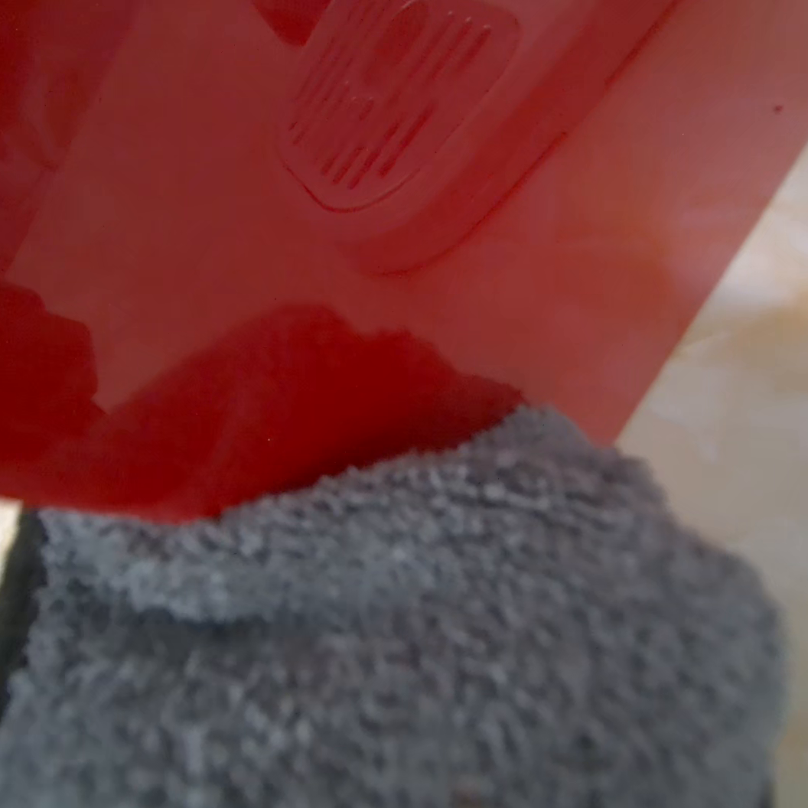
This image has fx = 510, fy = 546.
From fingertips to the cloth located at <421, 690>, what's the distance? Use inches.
I estimate 2.1 inches.

